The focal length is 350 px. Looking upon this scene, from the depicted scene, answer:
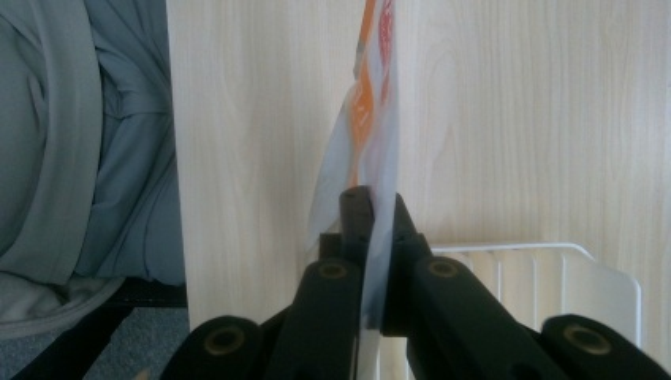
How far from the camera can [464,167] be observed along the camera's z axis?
33.1cm

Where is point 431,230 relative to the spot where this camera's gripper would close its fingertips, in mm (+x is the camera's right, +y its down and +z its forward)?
(85, 33, 222)

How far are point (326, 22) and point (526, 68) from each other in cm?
19.5

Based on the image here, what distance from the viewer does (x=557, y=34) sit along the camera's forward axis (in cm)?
32.7

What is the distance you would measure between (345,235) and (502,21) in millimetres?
333

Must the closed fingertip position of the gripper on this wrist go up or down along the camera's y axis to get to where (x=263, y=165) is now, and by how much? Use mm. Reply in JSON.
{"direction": "up", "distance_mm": 29}

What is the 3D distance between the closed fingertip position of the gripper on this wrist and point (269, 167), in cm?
22.2

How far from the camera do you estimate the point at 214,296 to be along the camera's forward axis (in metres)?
0.326

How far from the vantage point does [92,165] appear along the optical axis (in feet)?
1.101

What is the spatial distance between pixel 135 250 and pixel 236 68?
0.236 metres

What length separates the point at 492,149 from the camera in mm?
331

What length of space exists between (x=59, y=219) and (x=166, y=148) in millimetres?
121

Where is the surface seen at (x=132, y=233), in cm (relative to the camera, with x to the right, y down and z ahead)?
(-22.5, 4.9, 37.9)

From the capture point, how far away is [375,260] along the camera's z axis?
8.0cm

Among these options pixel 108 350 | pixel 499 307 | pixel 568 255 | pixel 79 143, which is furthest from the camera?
pixel 108 350

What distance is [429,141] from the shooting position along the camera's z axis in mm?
328

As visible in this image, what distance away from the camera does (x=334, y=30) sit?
12.47 inches

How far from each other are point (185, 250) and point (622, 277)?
0.365 metres

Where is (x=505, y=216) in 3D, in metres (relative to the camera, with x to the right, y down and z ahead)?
(0.167, 0.026, 0.336)

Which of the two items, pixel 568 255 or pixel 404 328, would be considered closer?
pixel 404 328

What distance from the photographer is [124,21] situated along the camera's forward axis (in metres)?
0.350

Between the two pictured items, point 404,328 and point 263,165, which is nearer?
point 404,328

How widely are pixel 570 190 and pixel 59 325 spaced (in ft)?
1.854

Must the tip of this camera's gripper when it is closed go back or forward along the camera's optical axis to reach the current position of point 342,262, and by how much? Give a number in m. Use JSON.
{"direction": "back", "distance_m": 0.037}

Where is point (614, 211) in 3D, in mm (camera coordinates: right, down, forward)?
(280, 22, 342)

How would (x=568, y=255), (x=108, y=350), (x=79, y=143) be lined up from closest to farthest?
(x=568, y=255) < (x=79, y=143) < (x=108, y=350)
